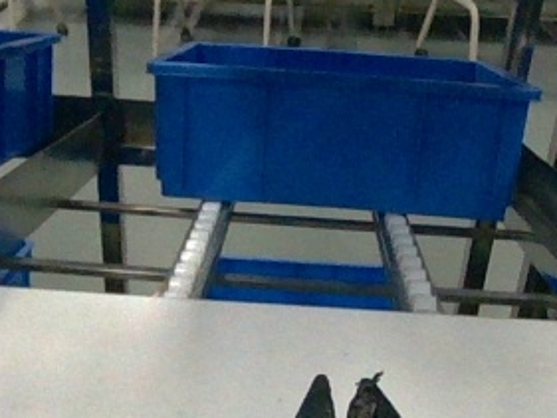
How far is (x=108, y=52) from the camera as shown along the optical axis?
1.25 m

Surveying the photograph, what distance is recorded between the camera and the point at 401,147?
3.222ft

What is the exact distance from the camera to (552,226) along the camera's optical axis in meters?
0.98

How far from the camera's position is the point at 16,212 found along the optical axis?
92.1 cm

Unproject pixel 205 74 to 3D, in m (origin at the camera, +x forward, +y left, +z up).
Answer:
(0.961, 0.088, 0.163)

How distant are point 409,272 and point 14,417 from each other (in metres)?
0.46

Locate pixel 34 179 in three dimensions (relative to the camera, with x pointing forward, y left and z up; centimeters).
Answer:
(97.7, 30.1, 3.7)

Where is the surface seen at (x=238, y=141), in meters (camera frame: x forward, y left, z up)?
(0.989, 0.049, 0.084)

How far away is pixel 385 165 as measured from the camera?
990 mm

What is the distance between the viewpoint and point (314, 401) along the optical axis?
9.8 centimetres

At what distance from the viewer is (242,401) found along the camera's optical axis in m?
0.49

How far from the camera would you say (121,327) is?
55.4 cm

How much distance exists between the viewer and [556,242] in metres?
0.95

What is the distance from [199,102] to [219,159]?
7.7cm
